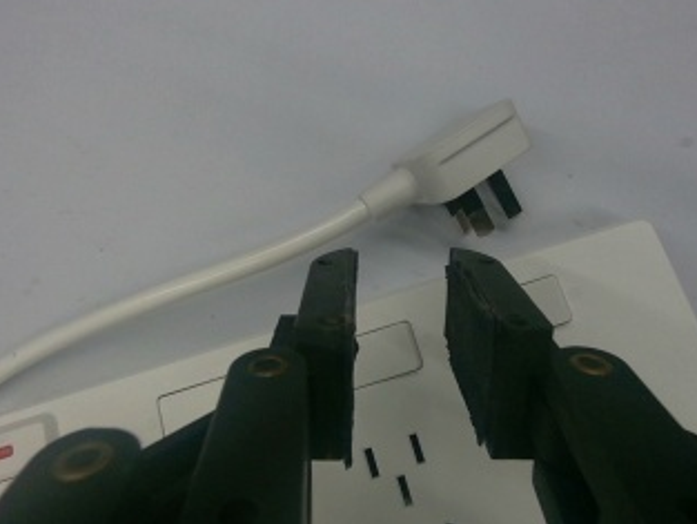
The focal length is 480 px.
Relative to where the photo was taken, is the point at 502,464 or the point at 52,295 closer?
the point at 502,464

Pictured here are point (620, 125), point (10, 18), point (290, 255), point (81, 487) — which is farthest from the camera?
point (10, 18)

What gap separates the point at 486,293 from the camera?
84mm

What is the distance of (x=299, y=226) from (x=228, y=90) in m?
0.062

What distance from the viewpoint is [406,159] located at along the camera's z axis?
0.476 ft

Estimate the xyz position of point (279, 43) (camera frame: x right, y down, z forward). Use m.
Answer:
(-0.027, -0.085, 0.189)

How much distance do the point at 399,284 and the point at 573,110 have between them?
0.295ft

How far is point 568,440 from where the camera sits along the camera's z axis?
62 mm

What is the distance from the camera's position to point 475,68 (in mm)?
180

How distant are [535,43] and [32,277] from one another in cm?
20.3

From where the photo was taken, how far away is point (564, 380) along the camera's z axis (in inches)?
2.69

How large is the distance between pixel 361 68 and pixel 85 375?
0.147m

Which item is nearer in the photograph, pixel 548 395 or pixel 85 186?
pixel 548 395

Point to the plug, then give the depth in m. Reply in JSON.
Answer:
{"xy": [466, 161], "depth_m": 0.135}

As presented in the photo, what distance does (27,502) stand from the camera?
0.180 ft

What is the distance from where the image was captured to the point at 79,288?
0.171m

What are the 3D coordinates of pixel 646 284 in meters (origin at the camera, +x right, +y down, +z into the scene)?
(0.083, 0.006, 0.132)

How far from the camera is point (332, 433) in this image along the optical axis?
81 millimetres
